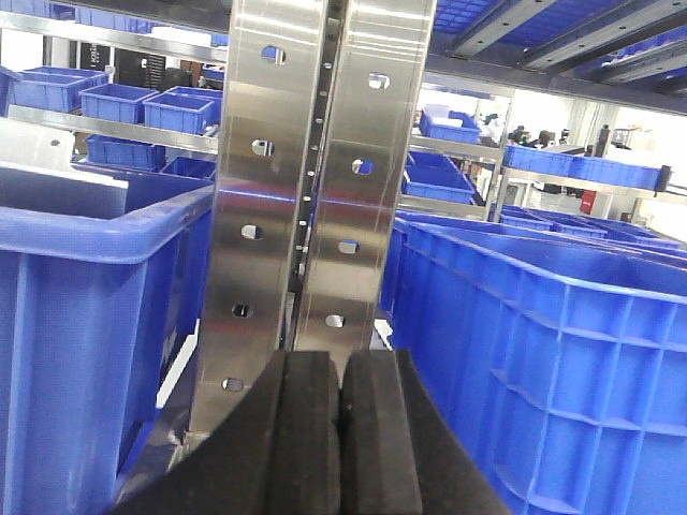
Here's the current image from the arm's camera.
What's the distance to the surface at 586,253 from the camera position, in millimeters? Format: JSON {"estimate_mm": 734}
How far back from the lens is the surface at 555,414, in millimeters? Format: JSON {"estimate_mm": 310}
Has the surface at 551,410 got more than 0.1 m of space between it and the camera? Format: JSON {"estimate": true}
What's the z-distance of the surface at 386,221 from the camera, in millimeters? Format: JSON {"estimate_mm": 314}
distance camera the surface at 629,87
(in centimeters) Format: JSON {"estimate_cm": 139.8}
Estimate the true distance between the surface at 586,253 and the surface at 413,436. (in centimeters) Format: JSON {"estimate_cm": 73.0}
